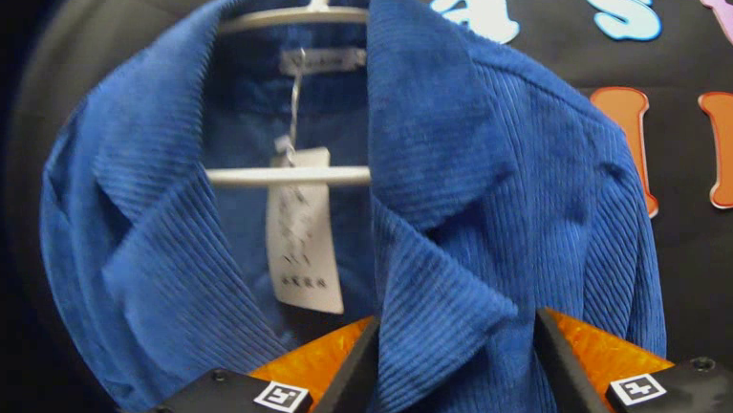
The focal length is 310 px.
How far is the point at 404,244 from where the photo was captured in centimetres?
10.4

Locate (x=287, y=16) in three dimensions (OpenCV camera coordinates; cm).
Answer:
(-5.4, -11.6, 13.9)

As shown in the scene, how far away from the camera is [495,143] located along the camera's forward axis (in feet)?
0.368

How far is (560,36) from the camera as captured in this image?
1.577ft

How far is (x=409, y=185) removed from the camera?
106 mm

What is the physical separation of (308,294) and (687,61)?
2.808 feet

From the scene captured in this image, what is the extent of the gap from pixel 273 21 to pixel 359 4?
5.0 centimetres

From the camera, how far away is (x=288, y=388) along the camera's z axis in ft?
0.258

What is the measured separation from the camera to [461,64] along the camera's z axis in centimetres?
11.4

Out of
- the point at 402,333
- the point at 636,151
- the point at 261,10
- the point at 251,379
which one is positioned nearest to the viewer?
the point at 251,379

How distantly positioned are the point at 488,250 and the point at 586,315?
0.283 feet

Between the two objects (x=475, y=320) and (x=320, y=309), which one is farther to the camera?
(x=320, y=309)

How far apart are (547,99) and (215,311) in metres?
0.194

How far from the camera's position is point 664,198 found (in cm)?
39.6

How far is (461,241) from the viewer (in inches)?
4.44

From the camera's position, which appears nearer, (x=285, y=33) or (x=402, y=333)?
(x=402, y=333)

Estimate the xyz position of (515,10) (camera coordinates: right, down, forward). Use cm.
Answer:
(32.1, -53.7, 52.9)

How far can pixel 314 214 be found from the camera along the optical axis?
0.159 metres

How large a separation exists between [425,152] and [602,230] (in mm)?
111

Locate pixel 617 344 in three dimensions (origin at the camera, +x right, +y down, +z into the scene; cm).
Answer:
(8.6, 6.3, 7.4)

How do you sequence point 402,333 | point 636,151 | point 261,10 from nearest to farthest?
1. point 402,333
2. point 261,10
3. point 636,151

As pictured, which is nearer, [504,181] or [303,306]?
[504,181]

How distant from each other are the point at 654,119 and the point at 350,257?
66.3 centimetres
